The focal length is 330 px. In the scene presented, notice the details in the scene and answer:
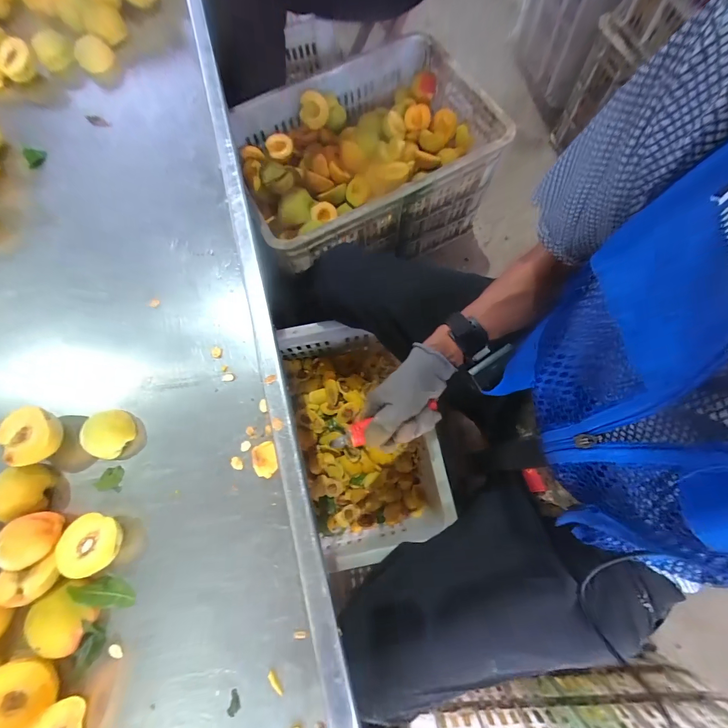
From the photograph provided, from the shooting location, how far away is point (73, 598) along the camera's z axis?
0.325 meters

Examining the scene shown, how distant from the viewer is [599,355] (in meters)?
0.228

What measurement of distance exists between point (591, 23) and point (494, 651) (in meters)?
1.294

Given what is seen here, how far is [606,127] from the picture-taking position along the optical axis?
0.253 meters

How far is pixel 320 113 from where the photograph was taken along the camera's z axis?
71.4 cm

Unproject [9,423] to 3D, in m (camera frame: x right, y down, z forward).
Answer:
(-0.388, 0.065, 0.359)

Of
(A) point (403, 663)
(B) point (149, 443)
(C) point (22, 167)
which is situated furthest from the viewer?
(C) point (22, 167)

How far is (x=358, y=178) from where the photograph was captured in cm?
68.6

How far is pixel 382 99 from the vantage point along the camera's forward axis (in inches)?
32.90

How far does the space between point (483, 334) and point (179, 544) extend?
41.3 cm

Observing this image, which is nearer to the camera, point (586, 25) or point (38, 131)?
point (38, 131)

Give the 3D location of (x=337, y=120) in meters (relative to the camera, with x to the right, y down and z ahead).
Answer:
(-0.060, -0.554, 0.746)

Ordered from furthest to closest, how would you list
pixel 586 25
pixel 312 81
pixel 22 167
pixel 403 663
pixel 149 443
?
pixel 586 25 > pixel 312 81 > pixel 22 167 > pixel 149 443 > pixel 403 663

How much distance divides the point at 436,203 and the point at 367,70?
32.9cm

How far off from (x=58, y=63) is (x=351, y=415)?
31.64 inches

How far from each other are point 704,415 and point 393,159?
2.351 feet

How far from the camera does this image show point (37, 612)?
31.4 centimetres

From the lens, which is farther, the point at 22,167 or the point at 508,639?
the point at 22,167

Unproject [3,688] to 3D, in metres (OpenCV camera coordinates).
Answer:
(-0.327, 0.295, 0.298)

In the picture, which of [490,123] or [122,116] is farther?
[490,123]

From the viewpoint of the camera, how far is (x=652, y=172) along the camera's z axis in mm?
220

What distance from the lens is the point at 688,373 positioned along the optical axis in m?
0.178

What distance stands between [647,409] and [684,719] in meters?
0.593
